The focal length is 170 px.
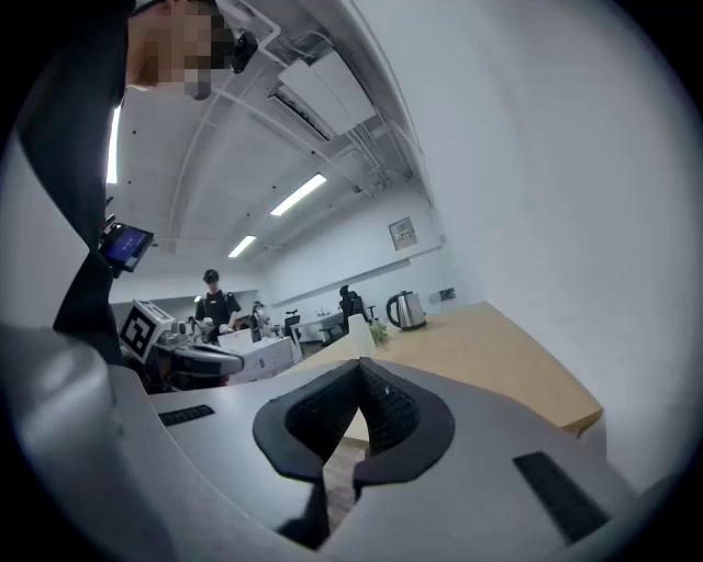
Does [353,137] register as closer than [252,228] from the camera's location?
Yes

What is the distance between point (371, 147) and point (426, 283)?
2432 mm

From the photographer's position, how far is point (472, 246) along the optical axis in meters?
0.891

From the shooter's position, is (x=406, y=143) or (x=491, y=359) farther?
(x=406, y=143)

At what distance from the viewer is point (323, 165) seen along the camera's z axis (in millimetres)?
2415

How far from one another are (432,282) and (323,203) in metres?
2.739

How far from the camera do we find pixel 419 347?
606 mm

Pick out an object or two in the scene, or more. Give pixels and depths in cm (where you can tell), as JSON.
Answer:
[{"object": "person", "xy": [212, 299]}, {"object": "vase", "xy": [357, 343], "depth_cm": 49.7}]

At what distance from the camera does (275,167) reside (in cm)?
226.7

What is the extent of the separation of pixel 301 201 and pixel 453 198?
3171 mm

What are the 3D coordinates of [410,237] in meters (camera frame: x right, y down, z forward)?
(0.931, -0.883, 2.989)

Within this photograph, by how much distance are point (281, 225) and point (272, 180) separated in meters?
1.472

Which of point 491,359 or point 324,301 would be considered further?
point 324,301

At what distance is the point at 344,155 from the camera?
7.143 feet

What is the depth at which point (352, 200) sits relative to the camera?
3384mm

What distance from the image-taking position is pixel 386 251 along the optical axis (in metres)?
3.241

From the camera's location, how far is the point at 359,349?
1.620 feet

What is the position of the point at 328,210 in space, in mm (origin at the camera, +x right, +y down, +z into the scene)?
(-685, -1632, 3434)
